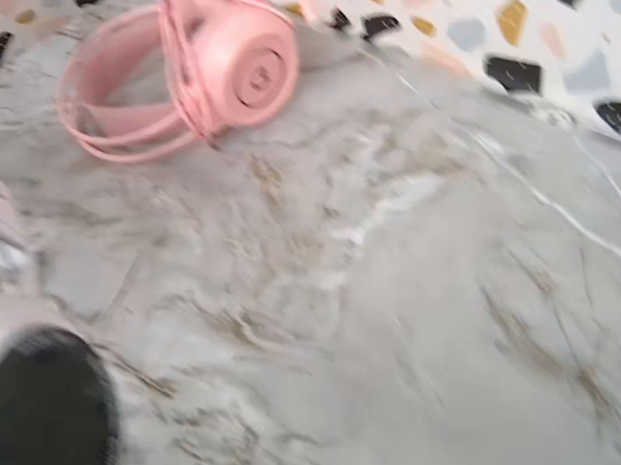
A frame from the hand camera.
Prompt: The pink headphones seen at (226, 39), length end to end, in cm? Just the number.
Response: 24.0

